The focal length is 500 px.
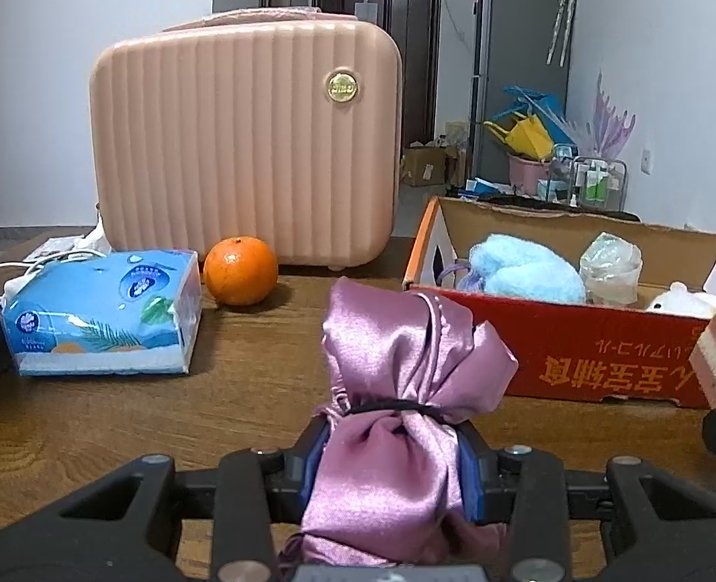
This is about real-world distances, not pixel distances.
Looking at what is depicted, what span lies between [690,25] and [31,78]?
3402 millimetres

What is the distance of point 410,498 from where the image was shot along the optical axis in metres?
0.103

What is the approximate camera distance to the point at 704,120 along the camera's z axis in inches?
47.08

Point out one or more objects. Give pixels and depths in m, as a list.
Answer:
- pink suitcase [247, 143]: 0.425 m
- tissue pack [103, 311]: 0.300 m

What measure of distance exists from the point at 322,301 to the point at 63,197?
3.061 meters

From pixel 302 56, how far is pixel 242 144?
94 millimetres

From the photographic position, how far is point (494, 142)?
280.2cm

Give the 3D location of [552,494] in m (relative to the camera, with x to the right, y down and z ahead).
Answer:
(0.034, 0.036, 0.079)

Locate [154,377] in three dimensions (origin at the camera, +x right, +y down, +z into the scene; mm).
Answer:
(-139, 57, 319)

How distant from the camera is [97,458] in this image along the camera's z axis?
24.4 centimetres

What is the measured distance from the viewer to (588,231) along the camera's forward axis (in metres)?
0.461

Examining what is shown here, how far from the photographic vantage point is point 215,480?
92 mm

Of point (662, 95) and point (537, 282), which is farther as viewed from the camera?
point (662, 95)

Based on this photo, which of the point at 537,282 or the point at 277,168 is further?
the point at 277,168

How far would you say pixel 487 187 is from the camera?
2.791 metres

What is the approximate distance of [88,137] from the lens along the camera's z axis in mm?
2599

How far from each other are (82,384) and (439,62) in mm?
4596
